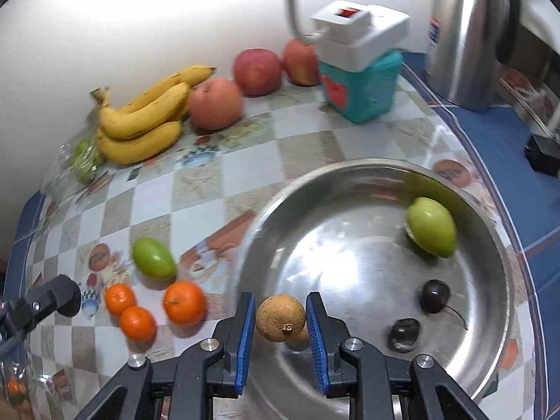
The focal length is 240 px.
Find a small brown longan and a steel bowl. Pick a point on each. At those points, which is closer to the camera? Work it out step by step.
Small brown longan: pixel (279, 321), depth ≈ 11.2 cm
Steel bowl: pixel (332, 234), depth ≈ 20.5 cm
Depths: 11.2 < 20.5
Closer: small brown longan
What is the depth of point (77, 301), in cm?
12.2
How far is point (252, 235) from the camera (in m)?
0.186
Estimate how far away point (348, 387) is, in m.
0.064
